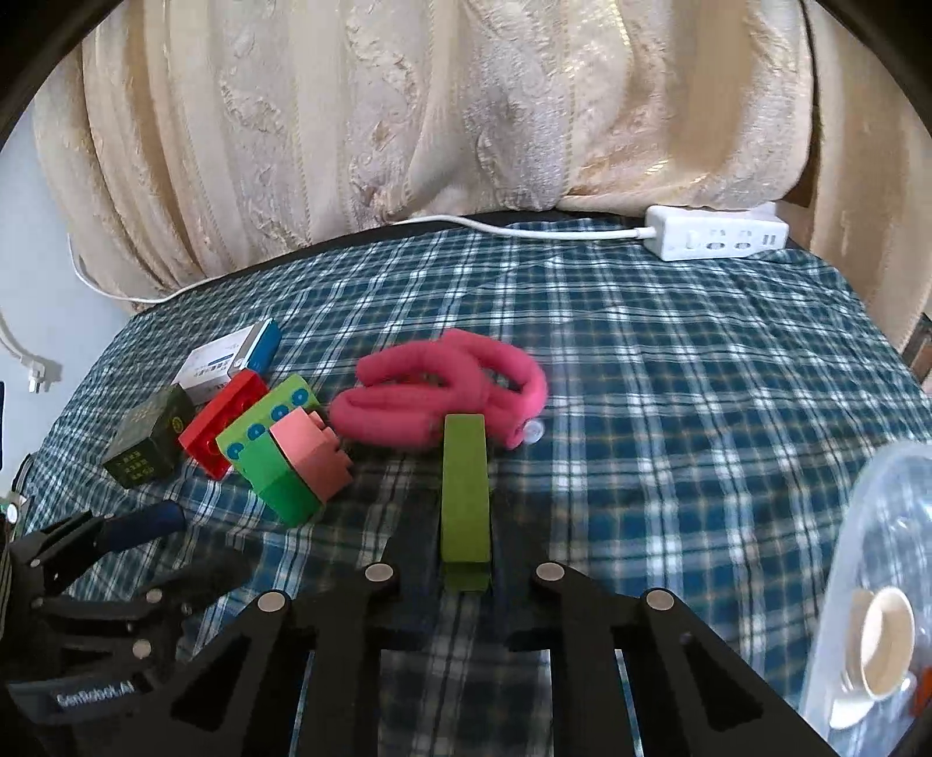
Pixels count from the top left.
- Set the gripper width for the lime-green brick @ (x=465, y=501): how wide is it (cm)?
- 1.5 centimetres or so.
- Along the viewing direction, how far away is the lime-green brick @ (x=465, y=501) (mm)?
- Approximately 110 millimetres.
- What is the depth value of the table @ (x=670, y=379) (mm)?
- Close to 172 millimetres.
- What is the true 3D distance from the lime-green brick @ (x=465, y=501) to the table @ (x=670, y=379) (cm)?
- I'd say 13.4 centimetres.
